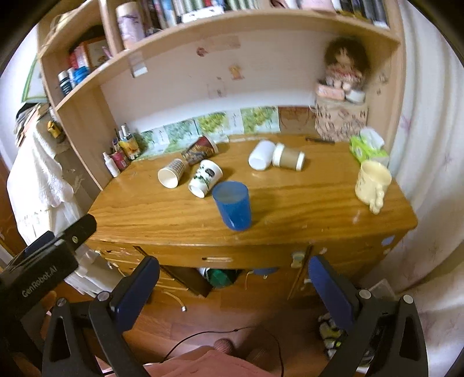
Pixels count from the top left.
**Which horizontal direction does the white cup at (260, 159) take toward the cream mug in this image, right or left?**
right

**Taking the printed cup at (170, 176) as the fixed target, in which direction, right or left, must the white cup at (260, 159) travel within the frame?**
left

**When the cream mug is the comparison point, does the printed cup at (170, 176) sit closer to the camera or farther from it?**
farther

**Is the white cup at (260, 159) wider than 0.1 m across?**
no

**In comparison to the white cup at (260, 159), how is the cream mug placed relative to the camera: closer or farther?**
closer

